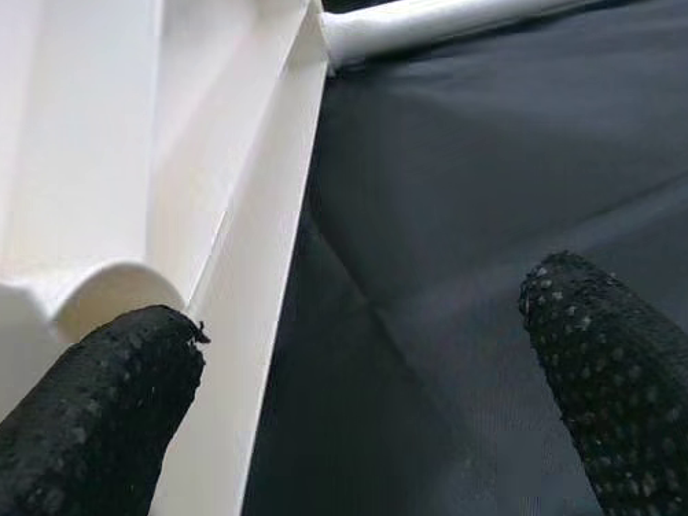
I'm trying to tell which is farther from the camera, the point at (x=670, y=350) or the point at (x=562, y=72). point at (x=562, y=72)
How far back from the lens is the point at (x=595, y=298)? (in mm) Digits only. 84
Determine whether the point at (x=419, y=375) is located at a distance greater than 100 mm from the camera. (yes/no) Yes
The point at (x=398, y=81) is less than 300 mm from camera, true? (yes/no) No
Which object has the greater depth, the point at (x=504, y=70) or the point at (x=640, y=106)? point at (x=504, y=70)
